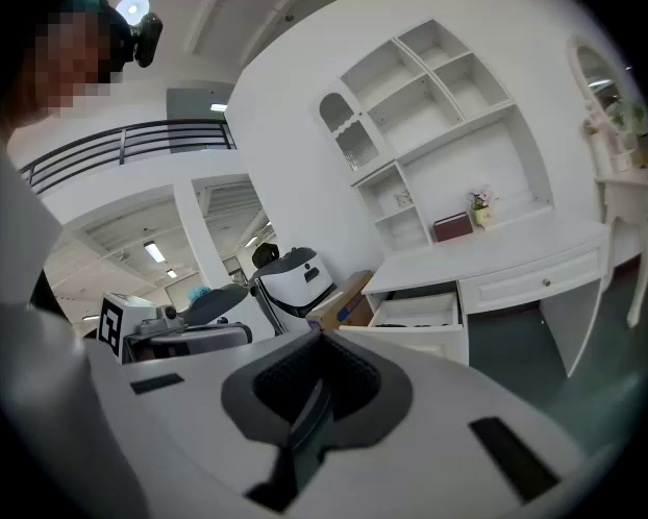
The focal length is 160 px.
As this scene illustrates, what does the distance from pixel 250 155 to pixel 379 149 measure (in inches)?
72.44

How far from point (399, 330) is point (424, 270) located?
0.313 m

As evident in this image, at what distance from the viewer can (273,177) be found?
64.41 inches

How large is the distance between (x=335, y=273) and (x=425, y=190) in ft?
3.469

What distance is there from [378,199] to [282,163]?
43.20 inches

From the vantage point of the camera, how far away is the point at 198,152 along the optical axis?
1.435m

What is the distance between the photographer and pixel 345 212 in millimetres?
1259

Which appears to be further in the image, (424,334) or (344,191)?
(344,191)

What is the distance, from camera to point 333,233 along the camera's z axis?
4.637 feet

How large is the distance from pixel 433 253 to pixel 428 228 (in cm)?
18.4

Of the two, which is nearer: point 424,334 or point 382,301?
point 424,334

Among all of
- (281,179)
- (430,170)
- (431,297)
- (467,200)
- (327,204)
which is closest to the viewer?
(431,297)

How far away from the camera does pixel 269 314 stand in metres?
1.301

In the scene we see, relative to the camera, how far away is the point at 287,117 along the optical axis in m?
1.212

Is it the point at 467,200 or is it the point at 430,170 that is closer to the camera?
the point at 467,200

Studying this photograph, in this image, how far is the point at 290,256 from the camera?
1.218 m

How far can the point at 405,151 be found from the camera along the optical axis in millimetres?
639

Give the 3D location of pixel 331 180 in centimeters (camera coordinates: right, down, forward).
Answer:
(6.5, -65.5, 122.3)

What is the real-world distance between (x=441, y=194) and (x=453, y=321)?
0.763 m

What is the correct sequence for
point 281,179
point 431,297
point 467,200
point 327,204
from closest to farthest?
point 431,297 < point 467,200 < point 327,204 < point 281,179

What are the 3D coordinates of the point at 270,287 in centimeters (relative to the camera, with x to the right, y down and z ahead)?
(-41.6, 21.6, 118.2)

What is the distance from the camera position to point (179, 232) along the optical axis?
8.361ft

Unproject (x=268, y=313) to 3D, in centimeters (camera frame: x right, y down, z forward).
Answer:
(-48.8, 47.3, 130.8)
